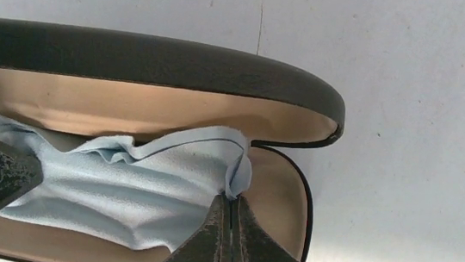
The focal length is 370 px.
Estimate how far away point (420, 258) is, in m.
0.152
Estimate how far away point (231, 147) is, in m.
0.140
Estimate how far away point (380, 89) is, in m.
0.146
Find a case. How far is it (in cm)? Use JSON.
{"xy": [40, 90], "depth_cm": 13.9}
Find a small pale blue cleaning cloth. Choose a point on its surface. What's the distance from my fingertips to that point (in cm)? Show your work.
Where the fingertips would meet: at (231, 205), depth ≈ 14.9 cm
Small pale blue cleaning cloth: at (121, 192), depth ≈ 15.8 cm
Forward = object depth - fingertip depth = 15.8 - 14.9 = 0.9 cm
Right of the fingertips ≈ -4.7 cm
Down from the fingertips ≈ -0.4 cm
Straight-line distance = √(forward² + right² + down²) = √(0.9² + (-4.7)² + (-0.4)²) = 4.8 cm
